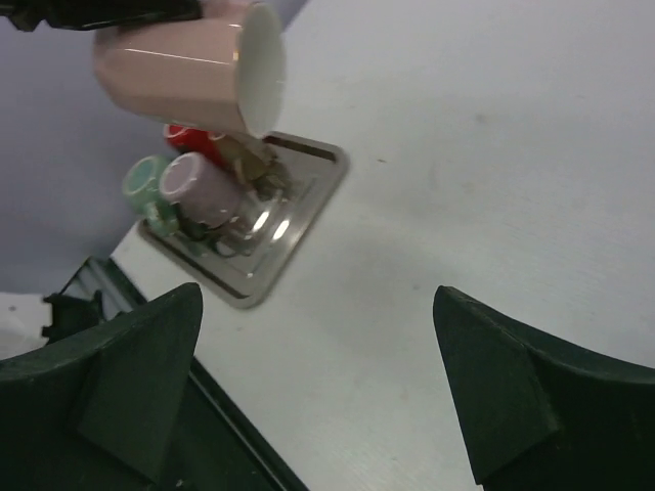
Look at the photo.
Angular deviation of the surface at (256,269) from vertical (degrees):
90
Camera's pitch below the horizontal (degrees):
50
